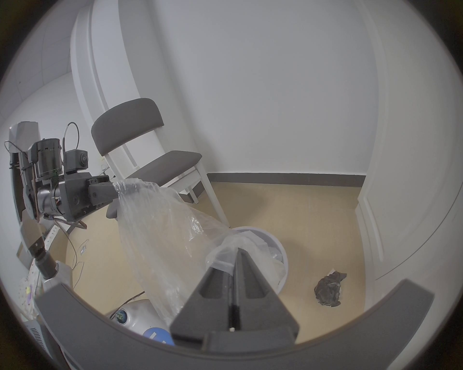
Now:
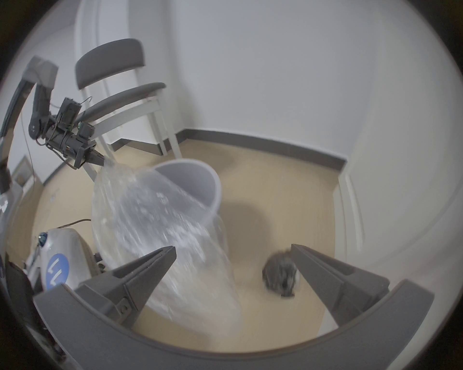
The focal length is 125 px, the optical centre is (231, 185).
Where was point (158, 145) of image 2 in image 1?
[189, 194]
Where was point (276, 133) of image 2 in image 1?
[295, 167]
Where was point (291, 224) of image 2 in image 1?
[327, 249]
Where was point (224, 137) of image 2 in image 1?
[247, 177]
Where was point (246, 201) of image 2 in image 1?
[286, 238]
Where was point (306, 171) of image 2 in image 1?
[328, 195]
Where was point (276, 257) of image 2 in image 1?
[323, 280]
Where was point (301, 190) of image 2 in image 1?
[328, 215]
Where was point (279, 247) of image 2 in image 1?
[321, 270]
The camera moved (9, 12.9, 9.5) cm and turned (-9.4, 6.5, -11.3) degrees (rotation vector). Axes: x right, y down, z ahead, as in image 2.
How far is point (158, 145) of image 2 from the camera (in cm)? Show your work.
In image 1: (189, 194)
Lens distortion: too large to triangulate
Depth ≈ 76.3 cm
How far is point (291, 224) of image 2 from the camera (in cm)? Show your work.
In image 1: (327, 249)
Lens distortion: too large to triangulate
Depth ≈ 40.9 cm
